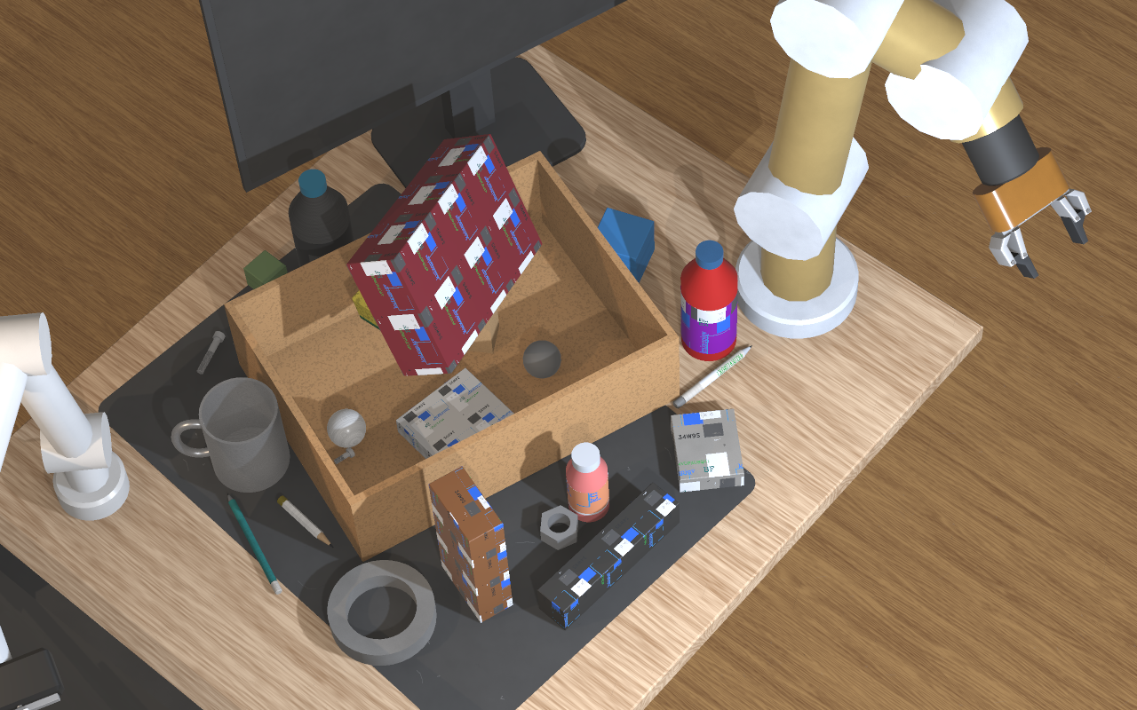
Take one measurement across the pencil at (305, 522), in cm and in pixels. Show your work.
Physical size ≈ 8.4 cm
Opposite edges: (278, 497), (332, 547)
Size in pixels = √((332 - 278)² + (547 - 497)²) = 74 px
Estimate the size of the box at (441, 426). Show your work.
Physical size ≈ 10.7 cm
Opposite edges: (414, 447), (489, 390)
Size in pixels = √((489 - 414)² + (447 - 390)²) = 94 px
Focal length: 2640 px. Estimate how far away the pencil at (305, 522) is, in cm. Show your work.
Distance from the camera = focal length × physical size / size in pixels = 2640 × 8.4 / 74 = 299.7 cm
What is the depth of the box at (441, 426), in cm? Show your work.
Distance from the camera = focal length × physical size / size in pixels = 2640 × 10.7 / 94 = 300.5 cm
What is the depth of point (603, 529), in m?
2.800
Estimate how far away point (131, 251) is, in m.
4.186
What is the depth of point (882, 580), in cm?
380.6
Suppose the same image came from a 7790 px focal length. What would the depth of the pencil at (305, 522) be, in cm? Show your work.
Distance from the camera = focal length × physical size / size in pixels = 7790 × 8.4 / 74 = 884.3 cm
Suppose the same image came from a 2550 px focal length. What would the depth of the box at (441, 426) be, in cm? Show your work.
Distance from the camera = focal length × physical size / size in pixels = 2550 × 10.7 / 94 = 290.3 cm
